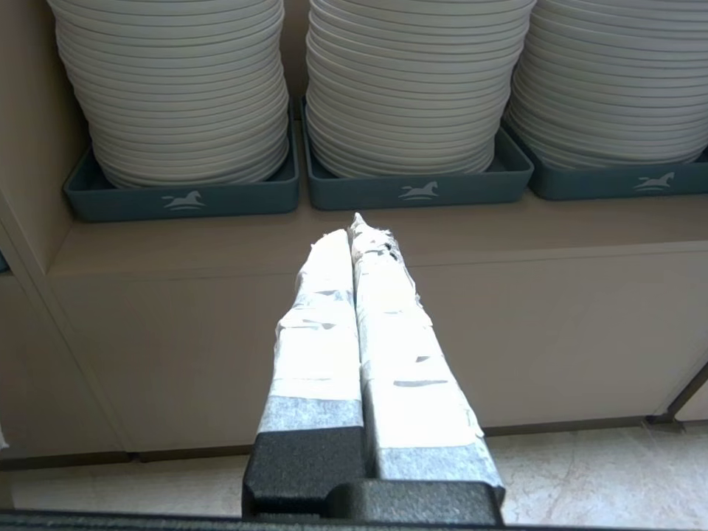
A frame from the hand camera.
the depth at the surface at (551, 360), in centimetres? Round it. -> Depth: 63 cm.
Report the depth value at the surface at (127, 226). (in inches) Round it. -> The depth is 20 in.
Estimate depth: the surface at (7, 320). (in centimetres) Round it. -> Looks like 47 cm.
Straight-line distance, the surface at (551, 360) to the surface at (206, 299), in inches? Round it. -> Roughly 17 in.
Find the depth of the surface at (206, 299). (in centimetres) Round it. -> Roughly 48 cm from the viewpoint.
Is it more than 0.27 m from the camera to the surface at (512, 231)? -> yep
